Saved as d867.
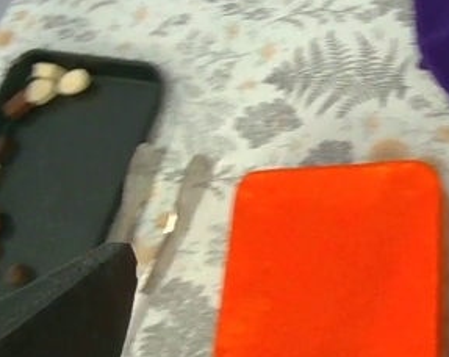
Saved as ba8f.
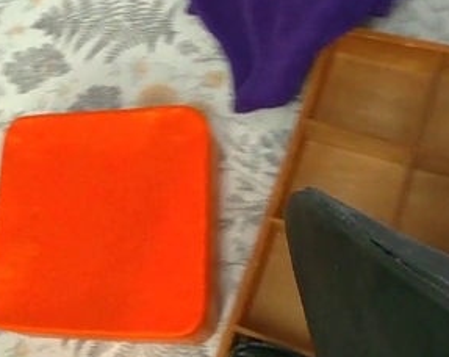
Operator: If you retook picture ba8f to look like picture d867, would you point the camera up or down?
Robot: Up.
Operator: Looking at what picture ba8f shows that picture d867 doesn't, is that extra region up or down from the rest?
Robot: Down.
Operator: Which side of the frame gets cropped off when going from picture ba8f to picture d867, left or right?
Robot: Right.
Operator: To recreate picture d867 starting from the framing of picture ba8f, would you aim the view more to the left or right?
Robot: Left.
